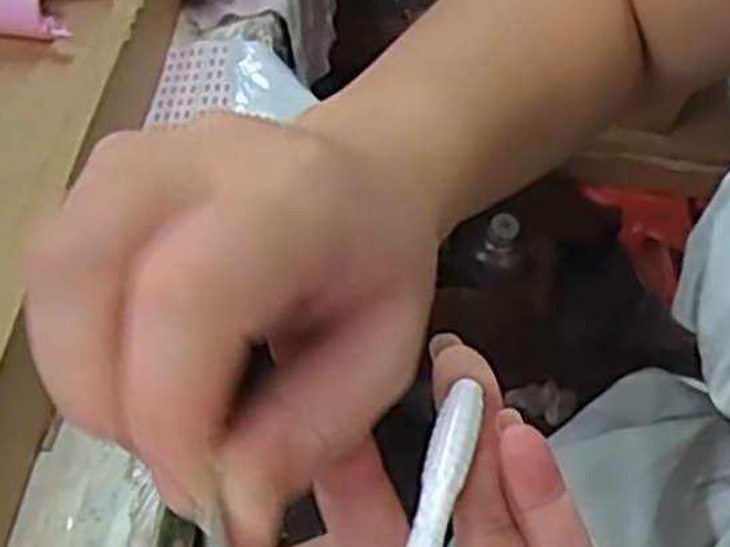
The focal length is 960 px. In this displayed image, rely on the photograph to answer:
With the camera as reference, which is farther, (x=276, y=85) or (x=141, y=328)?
(x=276, y=85)

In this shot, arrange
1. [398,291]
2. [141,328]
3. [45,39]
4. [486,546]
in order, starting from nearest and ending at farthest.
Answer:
[141,328]
[398,291]
[486,546]
[45,39]

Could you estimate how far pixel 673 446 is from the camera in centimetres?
34.6

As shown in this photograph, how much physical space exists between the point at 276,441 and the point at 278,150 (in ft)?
0.172

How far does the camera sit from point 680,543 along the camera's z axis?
29.1cm

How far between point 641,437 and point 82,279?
0.259 meters

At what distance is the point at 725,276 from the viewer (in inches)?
10.00

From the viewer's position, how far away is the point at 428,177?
0.237m

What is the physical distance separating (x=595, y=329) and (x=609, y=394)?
86.6 centimetres

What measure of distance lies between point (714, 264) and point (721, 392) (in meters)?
0.033

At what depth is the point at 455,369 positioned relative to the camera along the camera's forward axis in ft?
0.718

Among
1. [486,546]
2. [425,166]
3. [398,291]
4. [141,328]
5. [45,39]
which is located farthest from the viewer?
[45,39]

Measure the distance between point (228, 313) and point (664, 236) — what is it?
0.875 meters

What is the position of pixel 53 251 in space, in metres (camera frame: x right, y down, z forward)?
(-0.051, -0.004, 0.153)

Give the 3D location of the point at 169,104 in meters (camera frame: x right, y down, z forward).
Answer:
(-0.095, -0.082, 0.465)

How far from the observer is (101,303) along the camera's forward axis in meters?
0.154

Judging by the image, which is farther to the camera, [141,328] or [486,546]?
[486,546]

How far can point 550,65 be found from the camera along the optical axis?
1.006 feet

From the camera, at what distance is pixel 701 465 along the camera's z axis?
318 mm

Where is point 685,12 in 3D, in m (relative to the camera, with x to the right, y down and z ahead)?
(0.102, -0.083, 0.319)

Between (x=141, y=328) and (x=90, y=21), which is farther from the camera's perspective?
(x=90, y=21)

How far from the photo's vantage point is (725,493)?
0.949ft

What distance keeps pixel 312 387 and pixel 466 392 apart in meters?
0.053
